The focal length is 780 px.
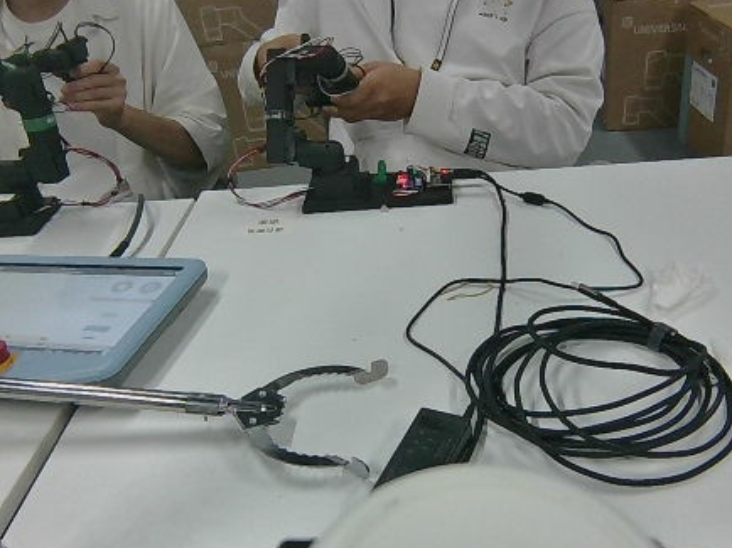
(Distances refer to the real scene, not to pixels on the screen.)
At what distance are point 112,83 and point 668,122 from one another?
2.181m

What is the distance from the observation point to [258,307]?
0.849 m

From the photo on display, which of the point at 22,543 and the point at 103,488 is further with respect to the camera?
the point at 103,488

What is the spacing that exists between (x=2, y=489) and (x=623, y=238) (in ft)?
2.181

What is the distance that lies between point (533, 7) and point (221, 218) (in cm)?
60.5

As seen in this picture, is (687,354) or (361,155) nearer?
(687,354)

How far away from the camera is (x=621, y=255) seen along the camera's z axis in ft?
2.778

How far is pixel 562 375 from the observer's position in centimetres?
69.1

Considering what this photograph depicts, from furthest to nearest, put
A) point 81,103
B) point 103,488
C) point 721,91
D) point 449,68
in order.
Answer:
point 721,91 > point 449,68 > point 81,103 > point 103,488

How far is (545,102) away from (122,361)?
0.755m

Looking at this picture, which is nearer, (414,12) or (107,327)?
(107,327)

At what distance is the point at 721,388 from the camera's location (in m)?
0.643

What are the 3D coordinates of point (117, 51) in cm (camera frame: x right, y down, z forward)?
(-42.9, -38.5, 138.9)

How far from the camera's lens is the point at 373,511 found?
5.15 inches

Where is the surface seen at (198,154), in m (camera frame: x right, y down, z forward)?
(-0.298, -0.213, 1.421)

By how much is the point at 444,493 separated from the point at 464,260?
756 millimetres

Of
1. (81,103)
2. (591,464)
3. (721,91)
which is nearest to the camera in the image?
(591,464)

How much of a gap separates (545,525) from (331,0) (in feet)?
4.153

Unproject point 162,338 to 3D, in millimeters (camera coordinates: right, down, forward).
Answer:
(-209, 66, 822)

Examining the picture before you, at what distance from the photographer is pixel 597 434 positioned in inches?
24.27

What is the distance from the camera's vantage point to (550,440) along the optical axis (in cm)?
62.1

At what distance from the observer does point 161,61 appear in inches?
55.87

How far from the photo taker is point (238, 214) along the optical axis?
1038 millimetres
